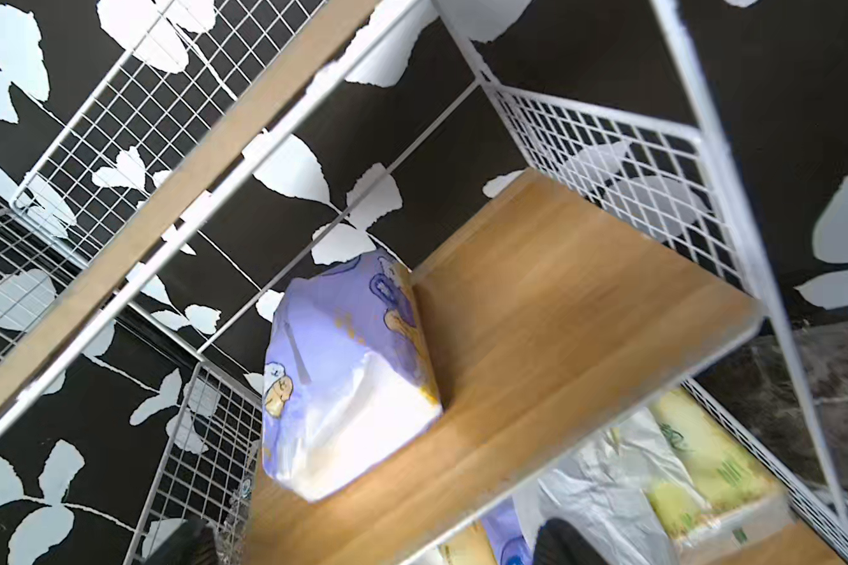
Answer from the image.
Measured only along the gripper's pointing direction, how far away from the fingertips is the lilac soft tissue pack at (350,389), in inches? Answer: Still 4.0 in.
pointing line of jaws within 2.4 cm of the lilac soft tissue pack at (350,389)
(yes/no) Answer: No
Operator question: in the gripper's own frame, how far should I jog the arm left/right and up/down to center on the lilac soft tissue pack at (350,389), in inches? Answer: The gripper should go 0.4 in to the left and 1.8 in down.
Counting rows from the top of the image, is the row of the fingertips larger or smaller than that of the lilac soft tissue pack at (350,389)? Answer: The row number is larger for the fingertips.
